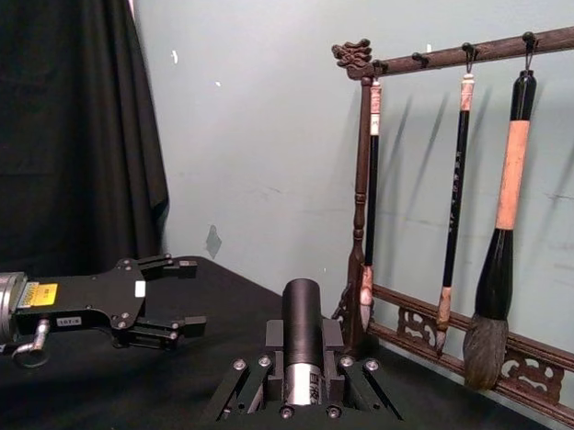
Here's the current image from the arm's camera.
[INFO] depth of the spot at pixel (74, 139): 90.3 cm
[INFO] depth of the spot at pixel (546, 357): 28.0 cm
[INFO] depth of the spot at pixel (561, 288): 31.6 cm
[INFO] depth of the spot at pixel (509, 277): 28.0 cm
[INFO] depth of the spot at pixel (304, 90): 53.0 cm
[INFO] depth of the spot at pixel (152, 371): 41.7 cm
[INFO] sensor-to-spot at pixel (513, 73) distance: 32.3 cm
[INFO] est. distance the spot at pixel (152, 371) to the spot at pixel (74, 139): 71.9 cm
